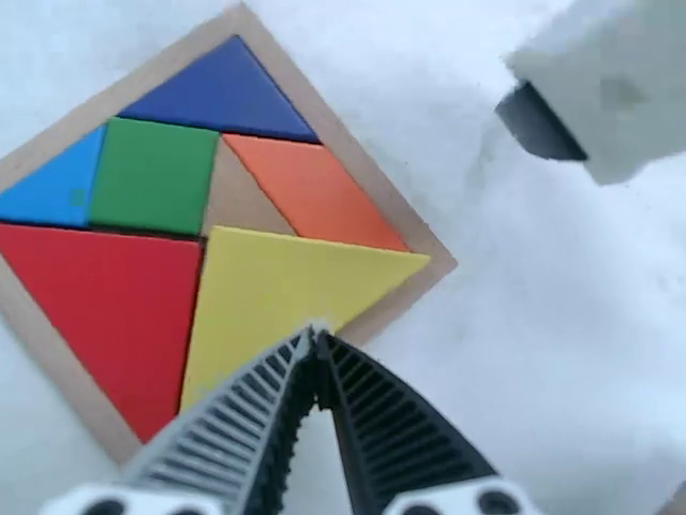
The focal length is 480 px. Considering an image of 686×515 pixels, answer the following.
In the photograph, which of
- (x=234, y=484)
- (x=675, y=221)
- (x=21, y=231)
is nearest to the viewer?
(x=234, y=484)

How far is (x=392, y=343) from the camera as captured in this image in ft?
0.528

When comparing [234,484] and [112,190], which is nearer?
[234,484]

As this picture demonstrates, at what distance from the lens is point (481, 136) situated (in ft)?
0.572

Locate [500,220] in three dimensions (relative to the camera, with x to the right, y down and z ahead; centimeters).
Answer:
(5.5, -1.4, 17.0)

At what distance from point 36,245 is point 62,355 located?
0.036 meters

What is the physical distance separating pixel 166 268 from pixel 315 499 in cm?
8.6

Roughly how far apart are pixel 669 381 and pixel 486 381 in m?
0.063

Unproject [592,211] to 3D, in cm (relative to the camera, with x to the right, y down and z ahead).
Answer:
(8.8, -1.7, 17.2)

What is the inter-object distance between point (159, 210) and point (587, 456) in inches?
6.31

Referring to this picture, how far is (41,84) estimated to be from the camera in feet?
0.552

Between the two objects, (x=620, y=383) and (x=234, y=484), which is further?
(x=620, y=383)

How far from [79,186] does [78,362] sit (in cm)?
5.5

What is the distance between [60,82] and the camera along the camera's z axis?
0.553 ft

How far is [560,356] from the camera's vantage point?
6.44 inches

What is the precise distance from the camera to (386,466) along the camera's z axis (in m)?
0.086

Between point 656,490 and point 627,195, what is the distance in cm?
10.0

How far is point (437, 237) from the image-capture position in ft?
0.540

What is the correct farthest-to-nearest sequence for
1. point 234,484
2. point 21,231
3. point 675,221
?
point 675,221 → point 21,231 → point 234,484

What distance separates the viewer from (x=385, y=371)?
0.356 ft

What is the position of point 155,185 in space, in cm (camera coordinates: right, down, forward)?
(-6.0, -2.4, 15.6)

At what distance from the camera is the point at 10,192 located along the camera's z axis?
154 mm

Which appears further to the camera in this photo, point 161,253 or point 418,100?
point 418,100
